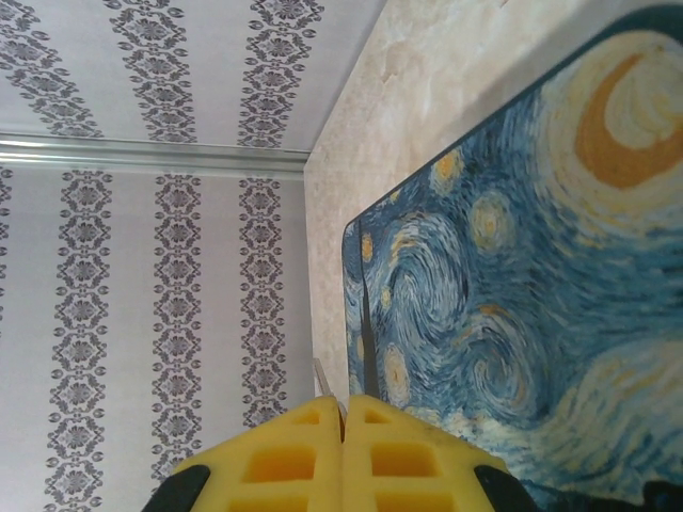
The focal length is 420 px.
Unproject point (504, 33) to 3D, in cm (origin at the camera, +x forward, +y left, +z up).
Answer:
(20.6, -8.0, 11.2)

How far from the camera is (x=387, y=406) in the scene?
8.3 cm

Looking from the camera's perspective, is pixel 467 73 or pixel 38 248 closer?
pixel 467 73

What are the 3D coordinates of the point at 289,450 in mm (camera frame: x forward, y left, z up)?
(71, 9, -32)

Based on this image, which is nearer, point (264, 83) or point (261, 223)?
point (264, 83)

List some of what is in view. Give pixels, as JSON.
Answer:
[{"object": "key", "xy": [320, 379]}]

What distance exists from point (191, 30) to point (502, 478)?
494 mm

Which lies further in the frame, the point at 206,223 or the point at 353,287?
the point at 206,223

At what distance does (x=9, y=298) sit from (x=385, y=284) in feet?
2.178

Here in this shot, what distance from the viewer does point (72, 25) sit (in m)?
0.415

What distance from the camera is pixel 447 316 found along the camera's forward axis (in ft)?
0.395

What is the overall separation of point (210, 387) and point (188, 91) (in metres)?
0.434

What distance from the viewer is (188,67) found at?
1.615 ft

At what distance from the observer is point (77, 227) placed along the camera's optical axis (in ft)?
2.101

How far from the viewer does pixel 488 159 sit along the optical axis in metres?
0.099

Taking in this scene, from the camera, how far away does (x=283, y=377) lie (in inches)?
27.00

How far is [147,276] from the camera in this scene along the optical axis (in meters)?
0.657

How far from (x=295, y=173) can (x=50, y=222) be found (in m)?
0.389
